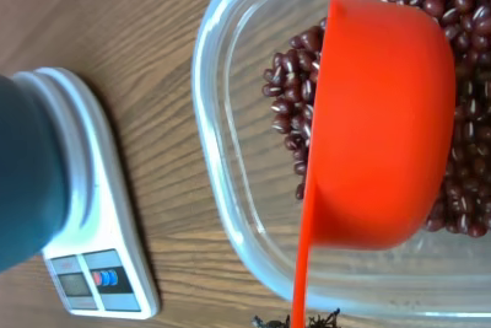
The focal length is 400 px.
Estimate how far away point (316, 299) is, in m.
0.13
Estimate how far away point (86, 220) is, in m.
0.32
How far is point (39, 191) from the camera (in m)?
0.27
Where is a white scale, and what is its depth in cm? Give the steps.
Position in the image: (93, 254)
Opposite edges: (42, 69), (112, 317)
Apparent size = √((112 − 42)² + (317 − 69)²) = 258 px
True size ≈ 21.4 cm
Depth = focal length × true size ÷ apparent size = 400 × 21.4 ÷ 258 = 33.2 cm
